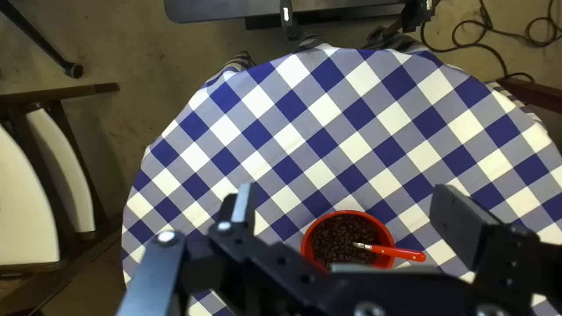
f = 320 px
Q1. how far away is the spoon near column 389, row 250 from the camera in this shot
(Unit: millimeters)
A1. 561 mm.

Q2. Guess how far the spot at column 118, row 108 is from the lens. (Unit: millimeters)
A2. 1532 mm.

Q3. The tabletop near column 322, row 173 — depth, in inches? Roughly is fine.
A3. 24 in.

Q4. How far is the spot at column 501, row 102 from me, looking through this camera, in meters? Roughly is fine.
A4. 0.54 m.

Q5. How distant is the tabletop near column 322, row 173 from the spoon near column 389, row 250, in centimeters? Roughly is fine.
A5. 18 cm.

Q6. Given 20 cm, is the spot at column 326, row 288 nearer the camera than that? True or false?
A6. True.

